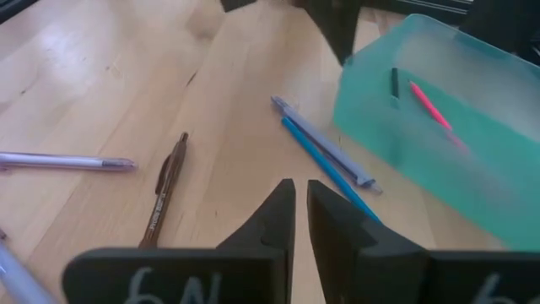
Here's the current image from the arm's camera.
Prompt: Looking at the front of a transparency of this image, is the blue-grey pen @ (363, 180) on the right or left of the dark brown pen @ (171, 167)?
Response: right

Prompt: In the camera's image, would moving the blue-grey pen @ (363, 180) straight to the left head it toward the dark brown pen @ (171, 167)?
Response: yes

